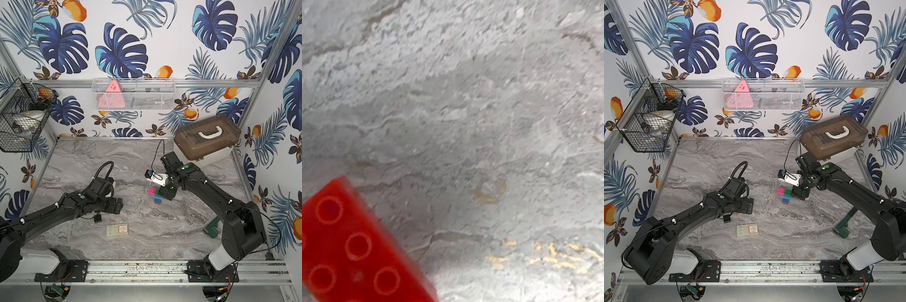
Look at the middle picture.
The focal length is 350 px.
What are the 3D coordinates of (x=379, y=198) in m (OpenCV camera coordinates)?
(-0.032, 0.019, 0.154)

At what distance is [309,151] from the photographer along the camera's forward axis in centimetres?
15.0

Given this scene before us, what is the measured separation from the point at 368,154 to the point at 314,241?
0.040m

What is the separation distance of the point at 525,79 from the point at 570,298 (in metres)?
0.099

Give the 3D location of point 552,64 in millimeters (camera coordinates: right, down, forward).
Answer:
(47, -39, 166)

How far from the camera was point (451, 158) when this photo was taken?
158mm

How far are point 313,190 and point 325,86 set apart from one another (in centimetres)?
4.2

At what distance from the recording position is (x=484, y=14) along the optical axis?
0.531ft

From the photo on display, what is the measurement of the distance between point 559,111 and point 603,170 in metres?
0.035

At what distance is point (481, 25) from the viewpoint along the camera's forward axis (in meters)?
0.161

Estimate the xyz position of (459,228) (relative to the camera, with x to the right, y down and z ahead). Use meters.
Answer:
(0.003, 0.032, 0.158)

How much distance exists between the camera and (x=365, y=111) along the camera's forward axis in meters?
0.154

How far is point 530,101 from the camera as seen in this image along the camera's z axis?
0.538 feet

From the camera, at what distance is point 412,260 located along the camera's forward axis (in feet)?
0.505

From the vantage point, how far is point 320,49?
0.152 metres

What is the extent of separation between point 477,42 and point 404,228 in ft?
0.278

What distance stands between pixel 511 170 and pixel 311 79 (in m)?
0.095

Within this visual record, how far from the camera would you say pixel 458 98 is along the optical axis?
0.159m
